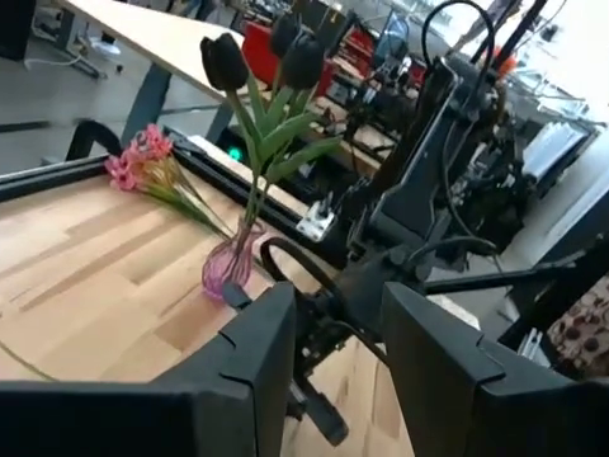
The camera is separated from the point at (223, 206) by 74.6 cm.
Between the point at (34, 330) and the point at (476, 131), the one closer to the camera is the point at (34, 330).
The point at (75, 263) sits 45.8 cm from the camera.
